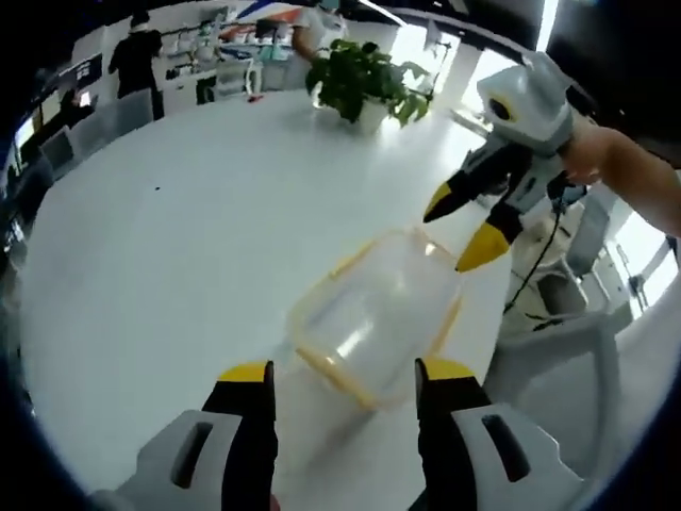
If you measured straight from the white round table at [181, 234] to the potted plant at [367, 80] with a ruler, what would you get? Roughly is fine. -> roughly 0.56 m
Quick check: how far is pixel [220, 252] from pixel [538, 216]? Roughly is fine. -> roughly 0.34 m
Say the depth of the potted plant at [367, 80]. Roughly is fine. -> roughly 0.46 m
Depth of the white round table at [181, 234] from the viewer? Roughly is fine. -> roughly 0.26 m
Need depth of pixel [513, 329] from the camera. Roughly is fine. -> roughly 1.17 m
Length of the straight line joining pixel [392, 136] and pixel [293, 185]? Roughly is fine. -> roughly 0.47 m
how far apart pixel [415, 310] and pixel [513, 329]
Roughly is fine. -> roughly 1.45 m
